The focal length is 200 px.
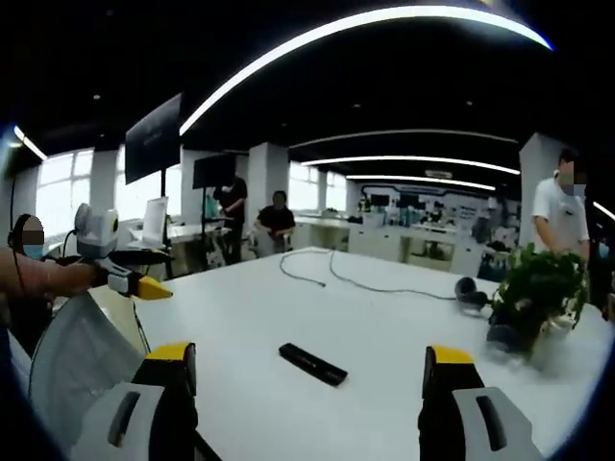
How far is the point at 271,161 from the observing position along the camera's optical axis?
12.964 feet

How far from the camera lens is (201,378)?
0.28 meters

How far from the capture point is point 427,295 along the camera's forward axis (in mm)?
670

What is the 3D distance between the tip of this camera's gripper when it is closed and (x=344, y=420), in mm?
235

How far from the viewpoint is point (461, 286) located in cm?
60.2

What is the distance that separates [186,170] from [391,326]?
4.59 meters

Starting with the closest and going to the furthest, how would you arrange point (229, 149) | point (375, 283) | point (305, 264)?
point (375, 283), point (305, 264), point (229, 149)

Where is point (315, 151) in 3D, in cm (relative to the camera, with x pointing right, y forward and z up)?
(19.4, 476.4, 247.8)

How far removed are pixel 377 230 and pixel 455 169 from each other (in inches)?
123.33

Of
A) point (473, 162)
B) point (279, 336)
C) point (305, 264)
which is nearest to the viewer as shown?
point (279, 336)

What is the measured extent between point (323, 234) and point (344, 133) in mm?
2076

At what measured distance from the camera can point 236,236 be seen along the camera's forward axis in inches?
103.77

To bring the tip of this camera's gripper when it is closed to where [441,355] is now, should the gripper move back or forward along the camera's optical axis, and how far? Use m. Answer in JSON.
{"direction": "back", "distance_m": 0.050}

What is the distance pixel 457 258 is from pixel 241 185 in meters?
3.14

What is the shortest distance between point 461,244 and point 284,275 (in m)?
2.47

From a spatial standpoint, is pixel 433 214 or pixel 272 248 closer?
pixel 272 248

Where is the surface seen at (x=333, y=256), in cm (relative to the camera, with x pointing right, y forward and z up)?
(15.3, 120.0, -5.1)

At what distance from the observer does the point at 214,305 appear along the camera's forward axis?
56.1 centimetres

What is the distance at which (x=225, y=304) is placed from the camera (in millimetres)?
577

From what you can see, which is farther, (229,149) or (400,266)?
(229,149)

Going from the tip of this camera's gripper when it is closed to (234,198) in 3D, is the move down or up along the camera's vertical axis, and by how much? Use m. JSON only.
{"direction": "up", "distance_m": 0.742}

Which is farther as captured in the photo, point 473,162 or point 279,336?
point 473,162

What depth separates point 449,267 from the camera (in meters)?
2.33

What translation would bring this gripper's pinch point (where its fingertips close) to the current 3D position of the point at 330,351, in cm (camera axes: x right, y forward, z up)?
(3.7, 27.2, -17.0)

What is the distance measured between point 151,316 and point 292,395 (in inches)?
18.12

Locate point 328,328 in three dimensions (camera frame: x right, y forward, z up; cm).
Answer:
(5.1, 49.1, -20.7)

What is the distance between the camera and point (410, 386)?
0.913 feet
